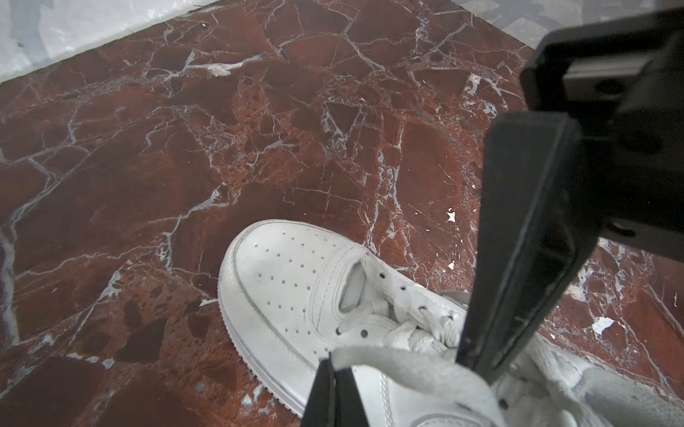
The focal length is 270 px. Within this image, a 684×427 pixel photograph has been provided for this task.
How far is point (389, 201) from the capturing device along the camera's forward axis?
0.269 m

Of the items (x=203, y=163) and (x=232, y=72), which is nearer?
(x=203, y=163)

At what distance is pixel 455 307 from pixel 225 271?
0.448ft

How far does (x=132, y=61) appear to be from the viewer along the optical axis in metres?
0.289

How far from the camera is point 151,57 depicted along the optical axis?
0.976 ft

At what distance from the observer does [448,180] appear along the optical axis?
299mm

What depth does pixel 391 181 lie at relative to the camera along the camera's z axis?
28.2cm

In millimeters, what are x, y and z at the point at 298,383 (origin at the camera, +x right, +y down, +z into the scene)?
(-25, 90, 153)

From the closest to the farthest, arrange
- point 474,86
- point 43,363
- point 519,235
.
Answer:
point 519,235, point 43,363, point 474,86

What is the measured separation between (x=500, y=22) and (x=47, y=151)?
0.702 m

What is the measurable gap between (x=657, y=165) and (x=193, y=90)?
33.8 centimetres

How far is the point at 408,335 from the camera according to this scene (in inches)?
5.41

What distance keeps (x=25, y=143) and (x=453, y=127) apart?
42.1cm

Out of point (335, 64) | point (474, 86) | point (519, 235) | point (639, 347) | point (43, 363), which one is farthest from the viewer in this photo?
point (474, 86)

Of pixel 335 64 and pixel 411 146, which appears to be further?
pixel 335 64

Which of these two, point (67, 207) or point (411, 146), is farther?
point (411, 146)

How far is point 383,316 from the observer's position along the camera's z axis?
0.145 meters

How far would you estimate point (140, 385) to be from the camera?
0.542ft

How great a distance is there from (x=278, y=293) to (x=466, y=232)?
0.645 ft

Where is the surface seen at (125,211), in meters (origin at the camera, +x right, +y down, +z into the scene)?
(-0.172, -0.001, 0.213)

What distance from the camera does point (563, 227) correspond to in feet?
0.280

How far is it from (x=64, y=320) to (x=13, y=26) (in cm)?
28.8

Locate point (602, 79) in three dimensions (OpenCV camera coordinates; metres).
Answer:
(0.069, -0.033, 0.075)
